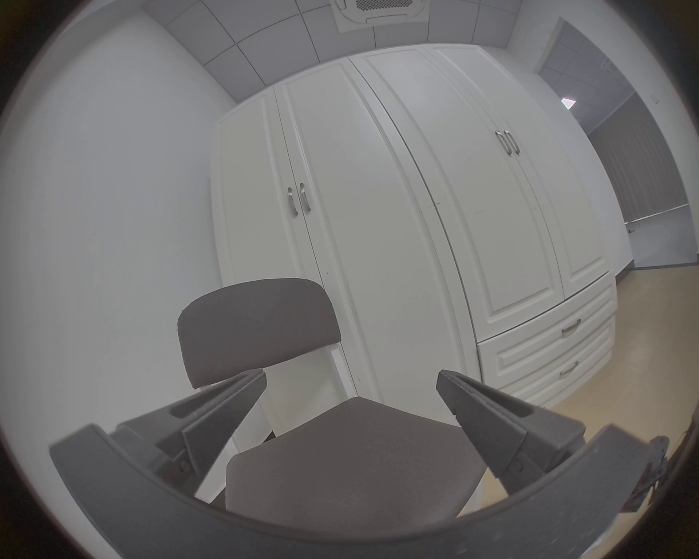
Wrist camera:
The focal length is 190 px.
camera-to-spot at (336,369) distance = 19.3 inches
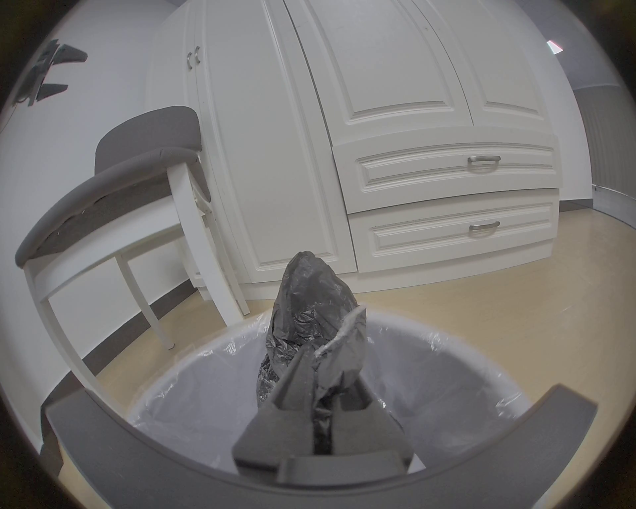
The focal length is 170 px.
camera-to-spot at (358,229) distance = 18.4 inches
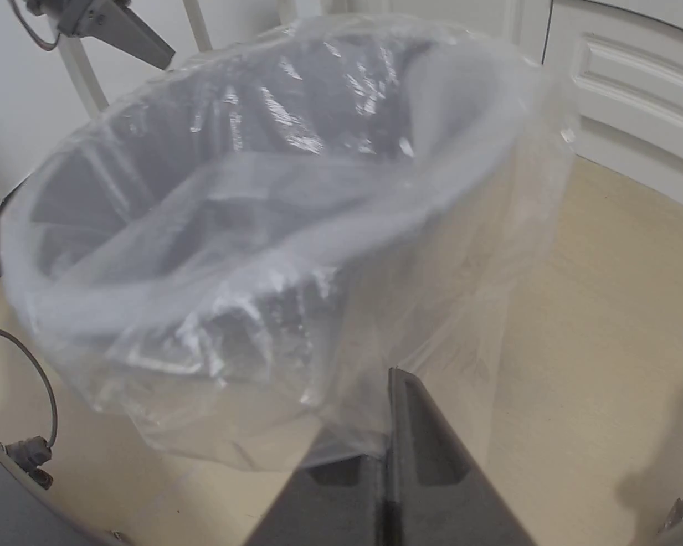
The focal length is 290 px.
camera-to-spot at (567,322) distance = 9.6 inches
